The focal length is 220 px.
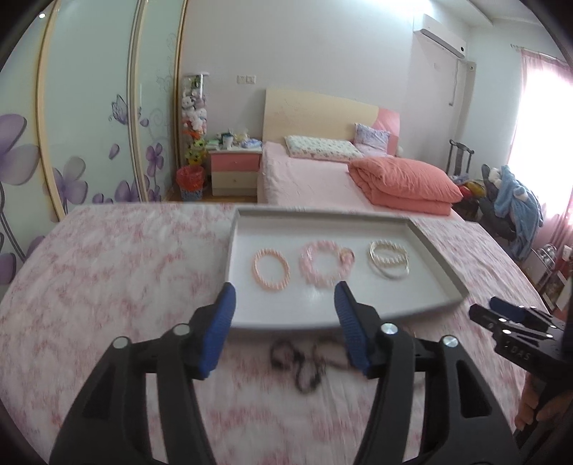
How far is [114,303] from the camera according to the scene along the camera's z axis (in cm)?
20.1

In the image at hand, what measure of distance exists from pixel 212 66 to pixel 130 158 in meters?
1.223

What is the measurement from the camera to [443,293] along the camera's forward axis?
27.0 cm

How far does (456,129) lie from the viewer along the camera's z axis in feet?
7.054

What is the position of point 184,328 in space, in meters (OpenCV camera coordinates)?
(-0.039, 0.036, 0.073)

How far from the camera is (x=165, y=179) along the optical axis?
1.768 meters

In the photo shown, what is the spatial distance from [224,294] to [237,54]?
227.8cm

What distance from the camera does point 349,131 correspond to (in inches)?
80.46

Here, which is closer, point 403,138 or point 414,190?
point 414,190

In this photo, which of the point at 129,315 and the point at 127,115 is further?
the point at 127,115

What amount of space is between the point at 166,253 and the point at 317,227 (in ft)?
0.805

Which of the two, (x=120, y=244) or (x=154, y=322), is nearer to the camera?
(x=154, y=322)

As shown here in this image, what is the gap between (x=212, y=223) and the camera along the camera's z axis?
364 millimetres

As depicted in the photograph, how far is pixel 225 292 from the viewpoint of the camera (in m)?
0.104

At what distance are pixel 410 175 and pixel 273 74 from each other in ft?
5.146

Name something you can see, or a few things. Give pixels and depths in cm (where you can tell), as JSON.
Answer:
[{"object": "grey tray", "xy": [439, 265], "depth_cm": 29.7}, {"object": "silver bangle", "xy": [389, 258]}, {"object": "dark necklace", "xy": [301, 361]}, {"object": "floral cloth", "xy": [107, 286], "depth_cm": 21.6}, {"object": "flowered sliding wardrobe", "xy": [90, 125]}, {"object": "bedside table", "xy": [235, 168], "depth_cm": 186.3}]

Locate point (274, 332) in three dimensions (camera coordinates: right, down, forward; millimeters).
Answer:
(-10, 92, 190)

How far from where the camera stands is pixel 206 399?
14.3 centimetres
